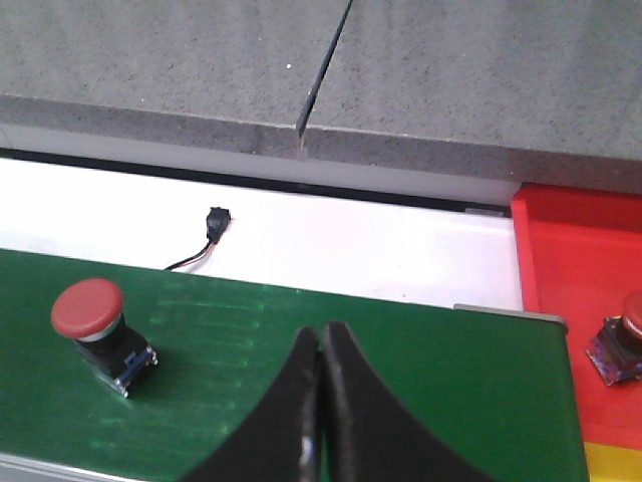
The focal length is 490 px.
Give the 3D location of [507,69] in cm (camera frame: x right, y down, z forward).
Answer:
(20.3, -17.1, 53.2)

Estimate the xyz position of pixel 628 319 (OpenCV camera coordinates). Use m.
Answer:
(0.216, 0.063, 0.347)

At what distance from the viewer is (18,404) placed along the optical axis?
0.311 meters

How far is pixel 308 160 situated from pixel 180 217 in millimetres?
148

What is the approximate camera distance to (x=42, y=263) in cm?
38.8

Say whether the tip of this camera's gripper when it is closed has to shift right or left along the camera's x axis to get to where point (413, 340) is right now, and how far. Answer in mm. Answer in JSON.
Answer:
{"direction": "right", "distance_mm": 62}

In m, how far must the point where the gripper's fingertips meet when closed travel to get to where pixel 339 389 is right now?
0.033

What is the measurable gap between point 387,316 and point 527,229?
0.637ft

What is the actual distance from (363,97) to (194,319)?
11.07 inches

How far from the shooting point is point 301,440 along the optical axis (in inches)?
2.70

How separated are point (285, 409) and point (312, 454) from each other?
13 mm

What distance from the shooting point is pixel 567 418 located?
30.0 cm

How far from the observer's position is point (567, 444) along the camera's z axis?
0.948 feet

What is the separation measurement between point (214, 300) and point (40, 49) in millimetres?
416

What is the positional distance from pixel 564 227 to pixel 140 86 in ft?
1.495

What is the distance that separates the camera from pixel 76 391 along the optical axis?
316mm

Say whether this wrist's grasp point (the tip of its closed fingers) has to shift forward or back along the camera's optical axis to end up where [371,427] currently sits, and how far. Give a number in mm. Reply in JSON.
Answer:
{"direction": "back", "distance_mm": 45}

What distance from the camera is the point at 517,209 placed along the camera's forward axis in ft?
1.577

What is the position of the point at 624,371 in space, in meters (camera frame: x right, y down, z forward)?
(0.226, 0.104, 0.367)

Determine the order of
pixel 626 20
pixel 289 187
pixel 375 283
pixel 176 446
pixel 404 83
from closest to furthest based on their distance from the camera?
pixel 176 446 → pixel 375 283 → pixel 404 83 → pixel 289 187 → pixel 626 20

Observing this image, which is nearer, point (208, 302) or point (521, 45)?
point (208, 302)

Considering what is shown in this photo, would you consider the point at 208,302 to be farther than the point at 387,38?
No

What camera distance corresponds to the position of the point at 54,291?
0.369m

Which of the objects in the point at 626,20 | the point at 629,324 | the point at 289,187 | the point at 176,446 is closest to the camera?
the point at 176,446

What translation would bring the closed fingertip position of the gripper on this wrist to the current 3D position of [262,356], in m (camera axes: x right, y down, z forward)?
(-0.040, 0.053, 0.215)

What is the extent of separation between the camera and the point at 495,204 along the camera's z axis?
51.4 centimetres

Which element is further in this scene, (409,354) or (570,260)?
(570,260)
